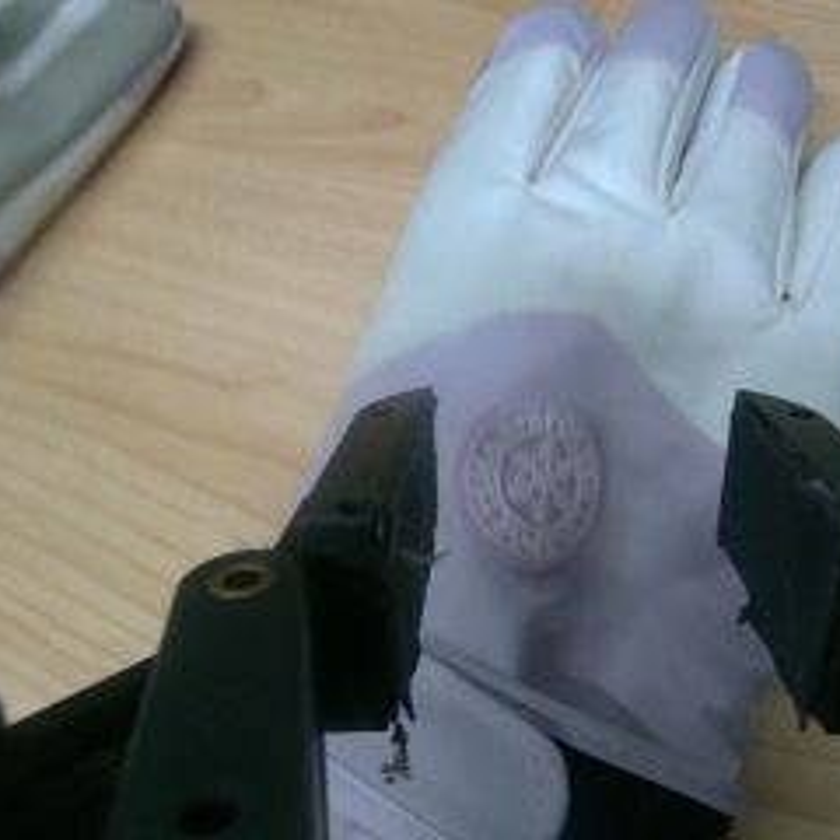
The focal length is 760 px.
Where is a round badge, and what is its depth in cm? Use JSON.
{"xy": [530, 456], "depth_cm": 12.0}
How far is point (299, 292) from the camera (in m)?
0.21
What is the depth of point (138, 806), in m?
0.05
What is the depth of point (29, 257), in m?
0.22
